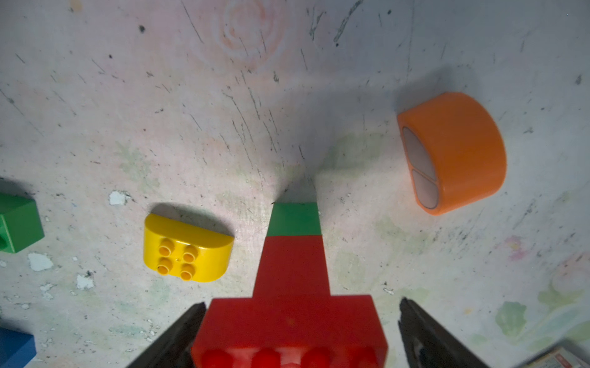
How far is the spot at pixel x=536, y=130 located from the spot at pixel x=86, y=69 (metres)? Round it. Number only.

0.28

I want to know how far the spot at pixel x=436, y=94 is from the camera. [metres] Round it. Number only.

0.13

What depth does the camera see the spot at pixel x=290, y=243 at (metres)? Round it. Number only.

0.11

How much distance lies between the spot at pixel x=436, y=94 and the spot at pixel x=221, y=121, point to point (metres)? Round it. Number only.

0.13

